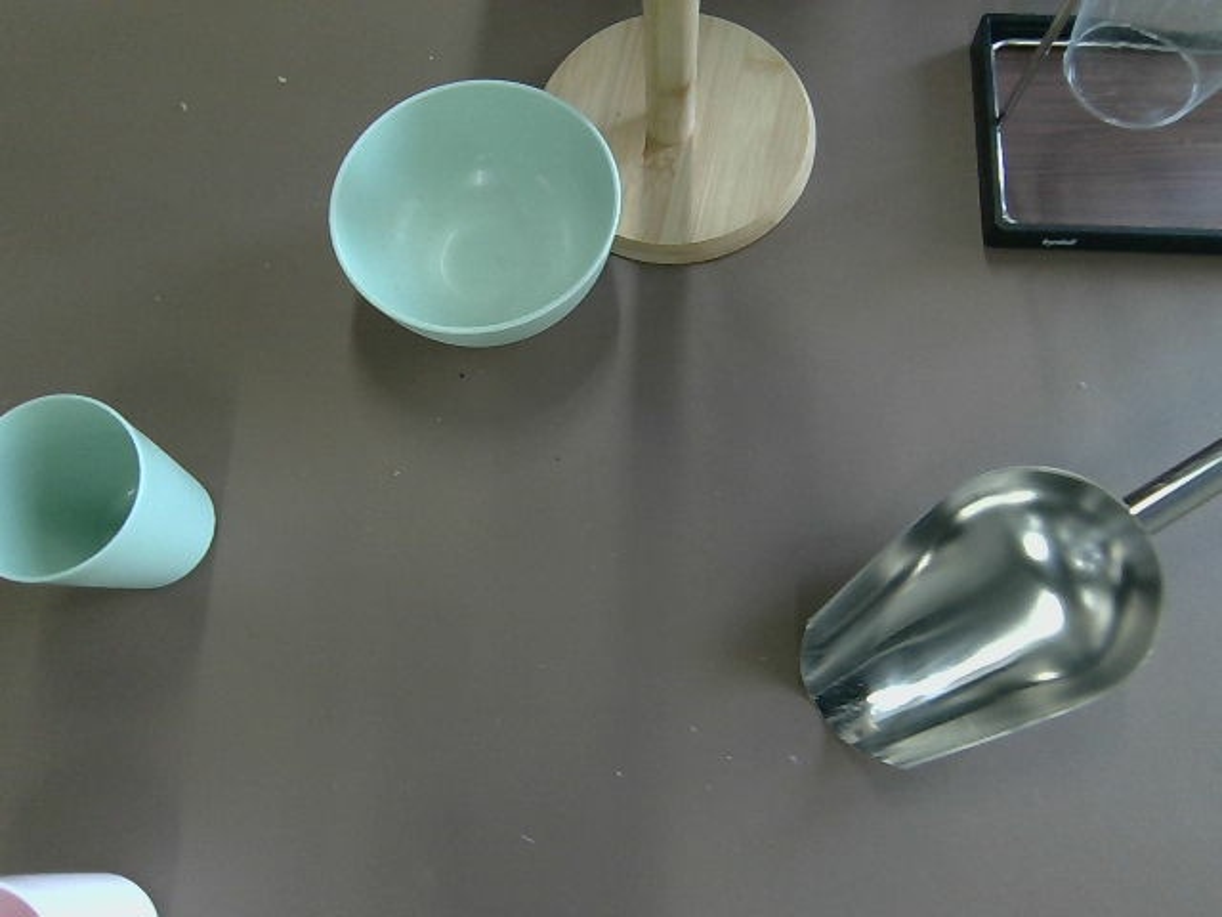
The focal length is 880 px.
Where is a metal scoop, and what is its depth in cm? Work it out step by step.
Position in the image: (1007, 610)
Edge pixels: (981, 477), (1067, 710)
Apparent size = sqrt((1067 - 981)^2 + (710 - 477)^2) = 248 px
True size: about 10.1 cm
Distance = focal length * true size / apparent size = 880 * 10.1 / 248 = 35.8 cm
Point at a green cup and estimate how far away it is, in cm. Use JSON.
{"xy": [100, 511], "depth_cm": 41.9}
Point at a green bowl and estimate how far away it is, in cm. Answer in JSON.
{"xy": [478, 195], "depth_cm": 45.6}
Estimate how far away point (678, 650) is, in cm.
39.7
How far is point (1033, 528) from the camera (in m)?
0.376
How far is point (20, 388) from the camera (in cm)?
45.1
